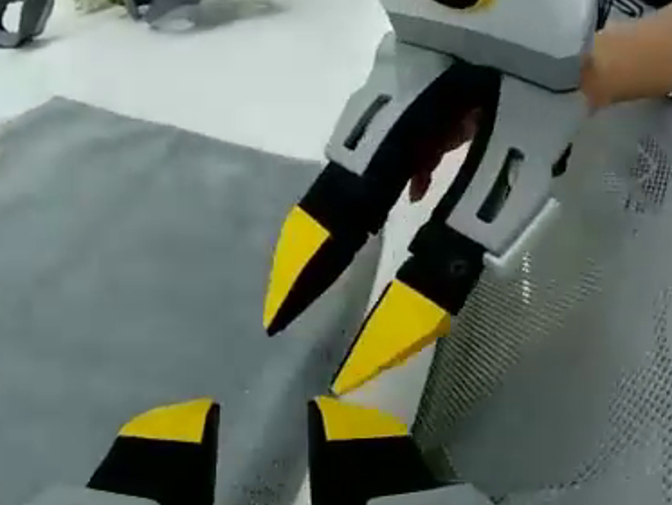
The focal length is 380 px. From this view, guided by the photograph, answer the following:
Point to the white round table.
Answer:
(256, 62)

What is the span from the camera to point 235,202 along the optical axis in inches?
9.95

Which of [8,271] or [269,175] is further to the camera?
[269,175]

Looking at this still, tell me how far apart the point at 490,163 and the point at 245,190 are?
18.9 cm

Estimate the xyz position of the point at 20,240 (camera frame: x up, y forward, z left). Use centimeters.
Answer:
(0.4, 18.3, 20.0)

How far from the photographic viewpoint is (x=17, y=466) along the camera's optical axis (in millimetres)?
106

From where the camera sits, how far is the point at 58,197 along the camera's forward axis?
215 mm

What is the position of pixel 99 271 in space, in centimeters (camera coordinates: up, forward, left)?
(-1.3, 18.8, 13.4)

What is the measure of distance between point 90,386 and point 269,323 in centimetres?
9.6

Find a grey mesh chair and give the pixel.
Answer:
[651,385]

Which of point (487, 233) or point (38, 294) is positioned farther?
point (38, 294)

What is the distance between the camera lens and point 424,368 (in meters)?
0.21

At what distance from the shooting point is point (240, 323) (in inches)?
7.60

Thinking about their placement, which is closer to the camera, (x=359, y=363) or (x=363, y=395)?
(x=359, y=363)

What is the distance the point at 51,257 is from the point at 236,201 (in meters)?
0.13

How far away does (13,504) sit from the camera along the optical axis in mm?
93

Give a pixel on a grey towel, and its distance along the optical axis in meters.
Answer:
(58, 276), 0.177 meters

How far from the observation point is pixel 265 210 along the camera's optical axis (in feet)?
0.84

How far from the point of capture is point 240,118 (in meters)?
0.33

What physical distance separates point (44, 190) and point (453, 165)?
0.37m
